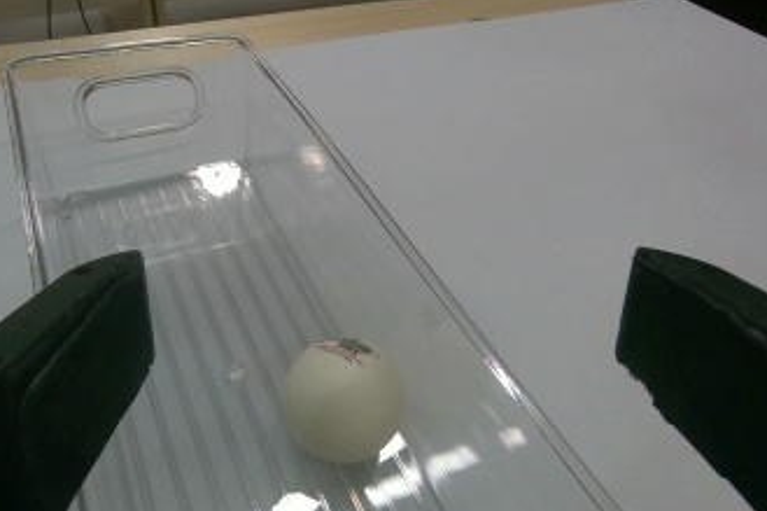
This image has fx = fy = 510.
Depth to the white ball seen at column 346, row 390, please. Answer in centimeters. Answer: ~15.2 centimeters
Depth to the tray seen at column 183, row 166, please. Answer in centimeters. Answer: ~27.0 centimeters
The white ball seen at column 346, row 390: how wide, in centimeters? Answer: ~3.8 centimeters
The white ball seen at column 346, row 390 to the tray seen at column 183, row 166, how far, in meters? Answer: ~0.168 meters
